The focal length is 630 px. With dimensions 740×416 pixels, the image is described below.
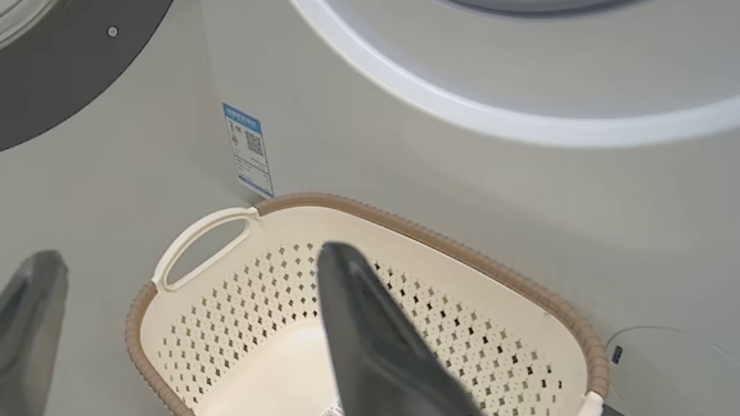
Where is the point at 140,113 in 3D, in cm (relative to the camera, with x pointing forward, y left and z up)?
(92.9, 34.7, 14.6)

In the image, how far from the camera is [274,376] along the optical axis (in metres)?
0.57

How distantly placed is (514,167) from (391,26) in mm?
133

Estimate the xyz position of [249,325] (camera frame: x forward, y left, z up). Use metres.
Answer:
(0.572, 0.106, -0.107)

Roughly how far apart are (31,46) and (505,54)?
0.33m

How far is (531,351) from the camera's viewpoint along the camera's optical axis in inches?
18.73

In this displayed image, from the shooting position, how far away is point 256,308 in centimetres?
57.1

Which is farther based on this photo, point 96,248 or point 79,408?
point 96,248

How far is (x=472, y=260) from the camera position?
48.9 cm

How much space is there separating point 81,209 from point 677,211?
63.8cm

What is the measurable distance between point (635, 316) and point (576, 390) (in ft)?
0.22

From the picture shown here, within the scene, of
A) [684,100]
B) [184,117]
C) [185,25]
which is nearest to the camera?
[684,100]

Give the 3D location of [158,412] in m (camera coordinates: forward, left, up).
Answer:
(0.543, 0.183, -0.184)

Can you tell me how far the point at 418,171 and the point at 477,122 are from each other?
0.248ft

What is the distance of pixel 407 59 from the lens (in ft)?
1.60

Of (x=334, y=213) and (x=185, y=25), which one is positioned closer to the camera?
(x=334, y=213)

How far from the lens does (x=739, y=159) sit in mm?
355

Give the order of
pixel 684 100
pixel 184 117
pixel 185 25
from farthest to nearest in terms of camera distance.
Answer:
pixel 185 25 > pixel 184 117 > pixel 684 100

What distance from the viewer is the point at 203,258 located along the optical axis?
0.54 meters

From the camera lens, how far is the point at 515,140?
1.447 ft

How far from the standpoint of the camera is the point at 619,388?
1.661ft

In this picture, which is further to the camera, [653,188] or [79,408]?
[79,408]

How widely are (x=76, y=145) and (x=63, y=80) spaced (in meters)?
0.46
